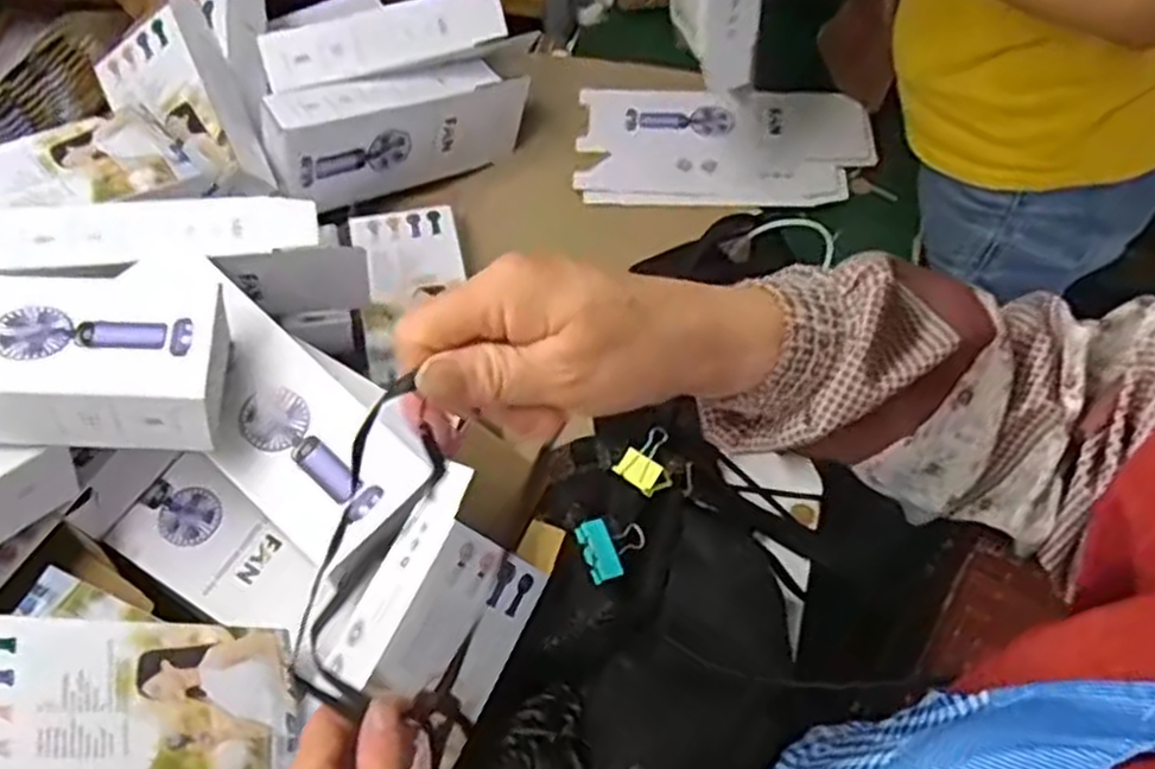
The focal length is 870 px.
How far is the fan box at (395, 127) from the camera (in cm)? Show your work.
Edges: (266, 155), (524, 112)
Real size: about 25.2 cm
Size in the image = sqrt((524 - 266)^2 + (155 - 112)^2) = 262 px
Distance from the camera = focal length * real size / size in the image = 870 * 25.2 / 262 = 83.7 cm
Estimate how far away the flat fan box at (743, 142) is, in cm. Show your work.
Edges: (575, 146), (875, 149)
Real size: about 30.8 cm
Size in the image = sqrt((875 - 575)^2 + (149 - 146)^2) = 300 px
Distance from the camera = focal length * real size / size in the image = 870 * 30.8 / 300 = 89.3 cm
